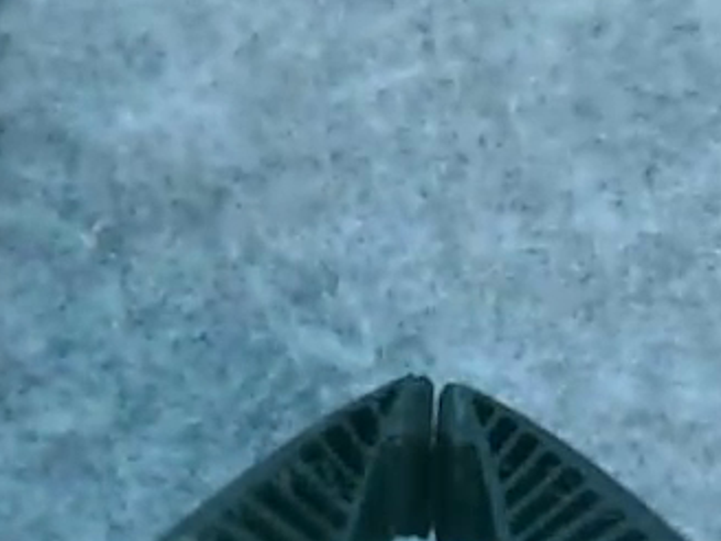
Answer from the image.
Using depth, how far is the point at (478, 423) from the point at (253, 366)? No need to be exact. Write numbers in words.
four centimetres
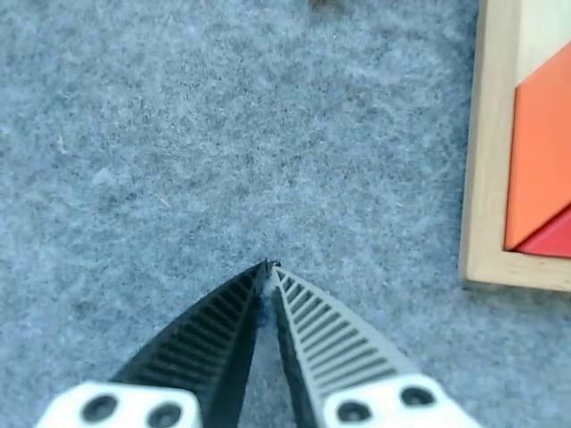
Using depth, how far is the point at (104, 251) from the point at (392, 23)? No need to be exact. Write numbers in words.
twelve centimetres
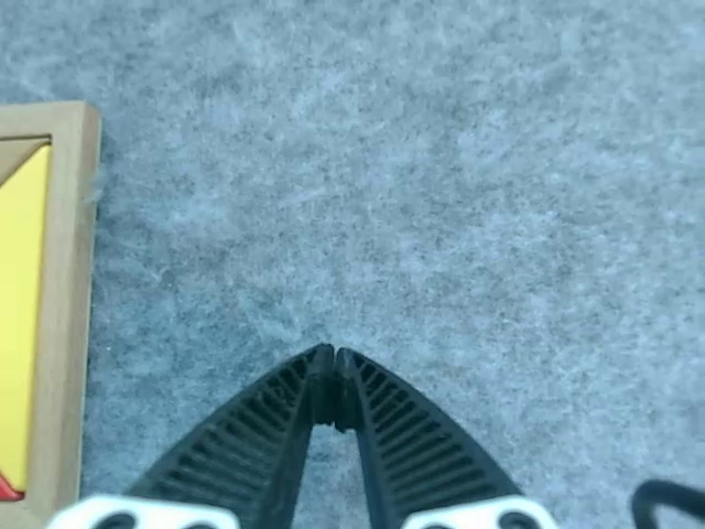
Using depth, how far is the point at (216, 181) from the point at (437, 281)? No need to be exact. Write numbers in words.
seven centimetres
